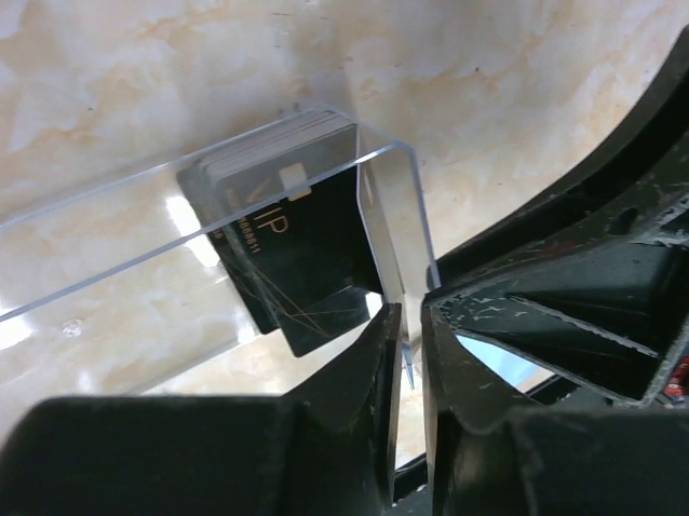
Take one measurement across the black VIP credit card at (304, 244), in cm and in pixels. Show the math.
Physical span: about 5.8 cm
Opposite edges: (220, 260), (365, 233)
Span in the image = sqrt((365 - 220)^2 + (260 - 233)^2) = 147 px
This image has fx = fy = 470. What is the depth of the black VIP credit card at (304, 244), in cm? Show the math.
Distance = focal length * physical span / span in the image = 470 * 5.8 / 147 = 18.5 cm
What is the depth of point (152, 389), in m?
0.209
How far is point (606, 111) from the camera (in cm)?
26.9
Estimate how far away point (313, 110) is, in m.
0.183
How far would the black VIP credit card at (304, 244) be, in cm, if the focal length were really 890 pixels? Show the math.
Distance = focal length * physical span / span in the image = 890 * 5.8 / 147 = 35.1 cm
